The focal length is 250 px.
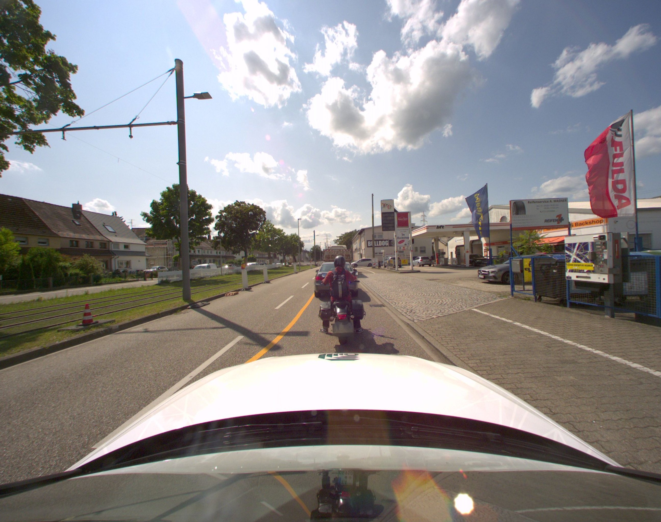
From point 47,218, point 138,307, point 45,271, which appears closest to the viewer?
point 138,307

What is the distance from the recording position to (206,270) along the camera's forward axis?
2839cm

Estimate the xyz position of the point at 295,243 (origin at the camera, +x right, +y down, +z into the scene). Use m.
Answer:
(-12.51, -5.04, 77.96)

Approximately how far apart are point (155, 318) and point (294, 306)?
426cm

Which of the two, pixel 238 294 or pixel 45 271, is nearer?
pixel 238 294

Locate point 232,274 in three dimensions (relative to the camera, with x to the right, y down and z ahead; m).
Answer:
(-14.12, 2.03, 34.04)

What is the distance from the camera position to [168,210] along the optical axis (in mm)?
24599

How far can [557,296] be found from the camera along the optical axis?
654 centimetres

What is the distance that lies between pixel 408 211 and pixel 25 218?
43302 mm

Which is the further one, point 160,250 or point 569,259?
point 160,250

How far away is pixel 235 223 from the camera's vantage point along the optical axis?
41972 mm

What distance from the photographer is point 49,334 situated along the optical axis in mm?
5695

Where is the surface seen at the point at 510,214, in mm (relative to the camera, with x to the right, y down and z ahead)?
(5820, -1472, 8193)

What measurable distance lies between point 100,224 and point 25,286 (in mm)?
24437

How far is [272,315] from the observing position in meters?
7.00

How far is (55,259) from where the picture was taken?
2080 cm

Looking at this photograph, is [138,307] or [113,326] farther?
[138,307]

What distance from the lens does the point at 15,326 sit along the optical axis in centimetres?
708

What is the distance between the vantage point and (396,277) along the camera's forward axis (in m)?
17.9

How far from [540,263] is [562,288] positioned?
0.91 meters

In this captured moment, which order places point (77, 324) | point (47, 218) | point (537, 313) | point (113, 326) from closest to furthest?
point (537, 313)
point (113, 326)
point (77, 324)
point (47, 218)

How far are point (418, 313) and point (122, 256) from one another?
47.3 m

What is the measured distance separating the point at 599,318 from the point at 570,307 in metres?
1.91
